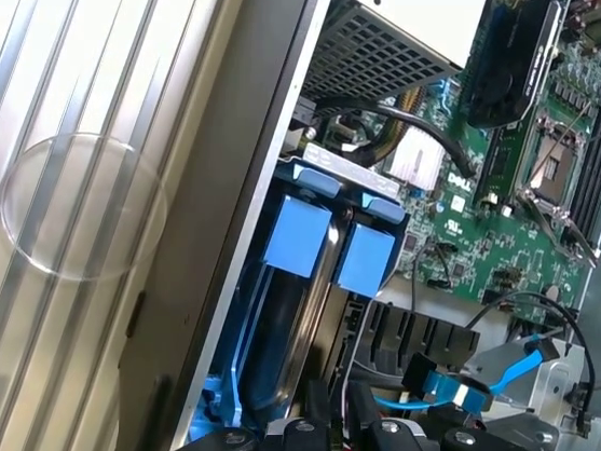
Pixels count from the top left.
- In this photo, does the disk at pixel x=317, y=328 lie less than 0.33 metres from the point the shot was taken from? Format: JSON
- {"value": true}
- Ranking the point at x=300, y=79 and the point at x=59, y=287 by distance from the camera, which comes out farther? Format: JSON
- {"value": "point at x=59, y=287"}
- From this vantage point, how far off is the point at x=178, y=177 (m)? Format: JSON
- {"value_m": 0.299}
